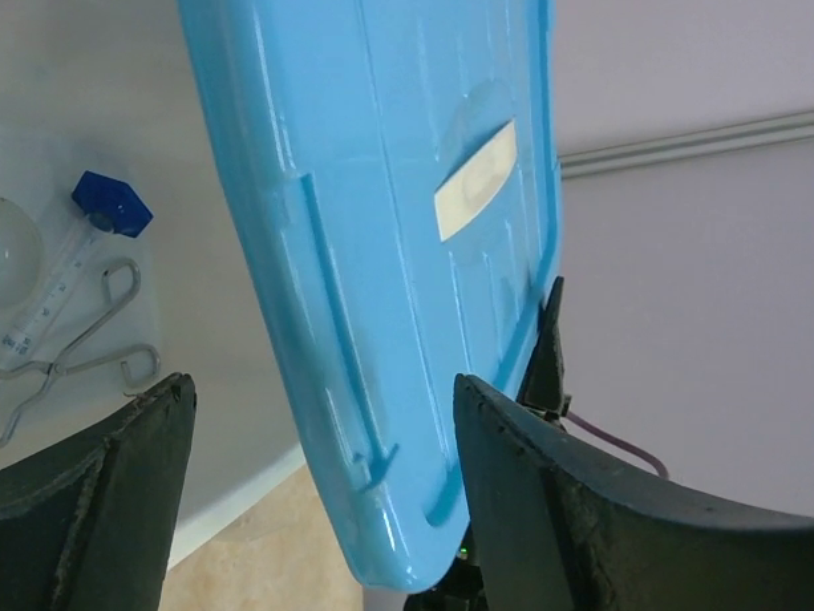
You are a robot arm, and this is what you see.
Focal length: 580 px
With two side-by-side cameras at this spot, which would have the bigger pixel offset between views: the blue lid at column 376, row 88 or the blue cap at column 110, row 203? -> the blue lid
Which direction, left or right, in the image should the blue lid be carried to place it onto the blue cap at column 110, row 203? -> left
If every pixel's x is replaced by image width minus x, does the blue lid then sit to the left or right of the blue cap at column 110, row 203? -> left
